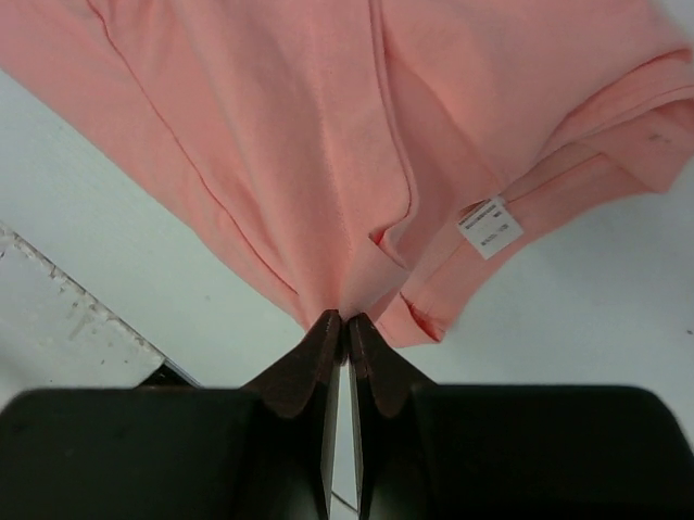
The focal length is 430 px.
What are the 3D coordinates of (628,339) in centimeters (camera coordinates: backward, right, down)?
(-25.2, 16.6, 4.7)

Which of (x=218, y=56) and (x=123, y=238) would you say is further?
(x=123, y=238)

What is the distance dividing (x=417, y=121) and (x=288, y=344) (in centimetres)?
20.0

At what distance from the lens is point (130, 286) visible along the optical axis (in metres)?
0.339

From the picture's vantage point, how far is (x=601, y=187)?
0.684 feet

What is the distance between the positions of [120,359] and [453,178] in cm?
35.1

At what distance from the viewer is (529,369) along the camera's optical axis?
28.1cm

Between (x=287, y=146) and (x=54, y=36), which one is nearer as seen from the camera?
(x=287, y=146)

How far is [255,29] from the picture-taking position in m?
0.191

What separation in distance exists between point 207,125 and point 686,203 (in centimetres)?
25.1

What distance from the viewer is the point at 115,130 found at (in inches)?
10.11

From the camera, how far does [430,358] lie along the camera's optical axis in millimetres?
298

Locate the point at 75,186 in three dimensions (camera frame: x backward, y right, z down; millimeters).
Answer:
(-298, -192, -52)

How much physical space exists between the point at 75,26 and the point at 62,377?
1.184 feet

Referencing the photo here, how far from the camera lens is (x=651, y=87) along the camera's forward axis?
6.97 inches

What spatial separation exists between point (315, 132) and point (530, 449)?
7.17 inches

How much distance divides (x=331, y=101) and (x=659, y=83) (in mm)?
138

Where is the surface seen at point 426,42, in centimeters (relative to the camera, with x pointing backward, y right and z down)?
(-18.5, 3.5, -9.5)

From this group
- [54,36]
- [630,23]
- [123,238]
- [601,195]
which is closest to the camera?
[630,23]

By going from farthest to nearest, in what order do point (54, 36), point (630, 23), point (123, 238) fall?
1. point (123, 238)
2. point (54, 36)
3. point (630, 23)

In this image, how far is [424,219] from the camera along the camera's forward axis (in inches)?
7.58

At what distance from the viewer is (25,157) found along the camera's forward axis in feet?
0.969

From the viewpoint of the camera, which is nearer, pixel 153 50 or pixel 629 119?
pixel 629 119
